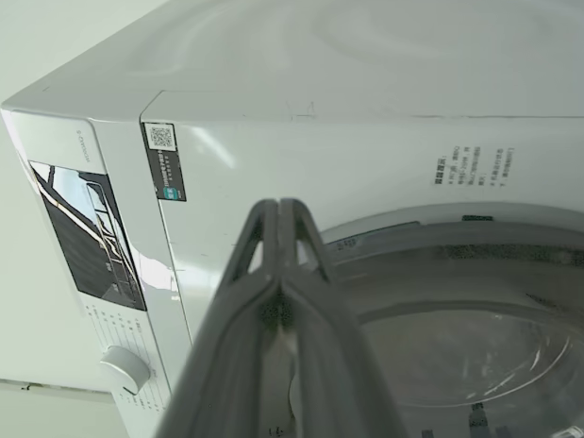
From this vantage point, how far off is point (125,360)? 0.503 m.
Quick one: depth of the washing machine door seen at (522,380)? 0.522 m.
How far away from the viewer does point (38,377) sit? 1.639 m.
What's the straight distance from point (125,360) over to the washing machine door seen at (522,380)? 0.428 m.
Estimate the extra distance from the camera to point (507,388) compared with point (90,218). 0.139 m.
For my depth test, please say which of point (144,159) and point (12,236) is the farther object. Point (12,236).
